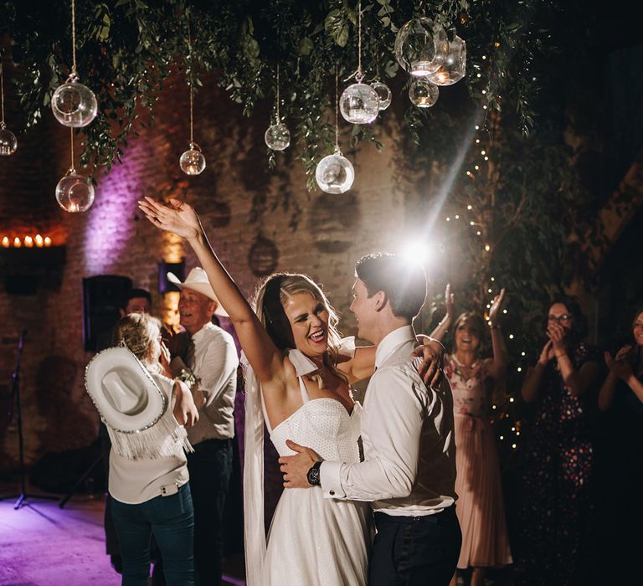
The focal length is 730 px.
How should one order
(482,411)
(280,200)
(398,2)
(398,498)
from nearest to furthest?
(398,498) → (398,2) → (482,411) → (280,200)

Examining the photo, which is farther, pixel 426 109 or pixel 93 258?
pixel 93 258

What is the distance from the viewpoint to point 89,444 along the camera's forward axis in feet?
26.5

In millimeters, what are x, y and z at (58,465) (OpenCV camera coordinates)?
(-2754, 1799, 7613)

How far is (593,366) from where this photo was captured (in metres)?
4.24

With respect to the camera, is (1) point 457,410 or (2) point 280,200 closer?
(1) point 457,410

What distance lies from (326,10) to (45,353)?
21.7ft

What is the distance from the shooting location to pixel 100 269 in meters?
7.99

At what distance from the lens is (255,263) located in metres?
5.85

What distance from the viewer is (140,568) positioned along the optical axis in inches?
132

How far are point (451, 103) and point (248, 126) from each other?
1.82 metres

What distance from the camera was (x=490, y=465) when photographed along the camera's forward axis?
14.2 feet

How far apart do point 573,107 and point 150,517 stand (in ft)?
12.6

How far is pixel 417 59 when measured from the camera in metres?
2.30

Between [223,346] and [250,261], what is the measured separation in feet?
6.34

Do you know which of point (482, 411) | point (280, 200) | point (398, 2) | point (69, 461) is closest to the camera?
point (398, 2)

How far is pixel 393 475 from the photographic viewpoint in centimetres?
207

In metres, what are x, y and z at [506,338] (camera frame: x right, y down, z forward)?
(1.22, 0.30, 4.80)

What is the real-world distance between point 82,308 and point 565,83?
221 inches

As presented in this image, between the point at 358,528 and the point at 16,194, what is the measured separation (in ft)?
24.1

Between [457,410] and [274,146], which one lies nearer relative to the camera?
[274,146]

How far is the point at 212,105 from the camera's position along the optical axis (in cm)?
630

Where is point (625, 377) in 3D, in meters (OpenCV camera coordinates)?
(1.67, 0.46, 4.00)
